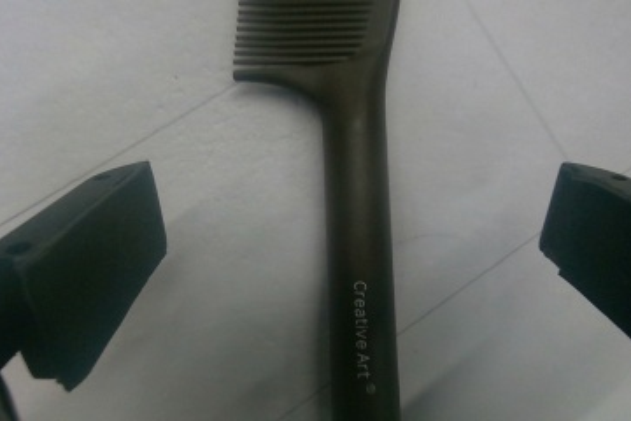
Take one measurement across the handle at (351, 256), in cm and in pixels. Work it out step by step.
Real size ~ 1.7 cm
Edges: (329, 257), (390, 255)
Size in the image = sqrt((390 - 329)**2 + (257 - 255)**2) = 61 px
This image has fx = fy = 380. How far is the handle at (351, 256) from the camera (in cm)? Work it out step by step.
Distance = focal length * real size / size in the image = 380 * 1.7 / 61 = 10.6 cm
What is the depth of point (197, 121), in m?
0.116
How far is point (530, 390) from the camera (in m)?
0.123
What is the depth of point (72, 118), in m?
0.113
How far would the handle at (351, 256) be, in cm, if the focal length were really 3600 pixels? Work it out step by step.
Distance = focal length * real size / size in the image = 3600 * 1.7 / 61 = 100.3 cm
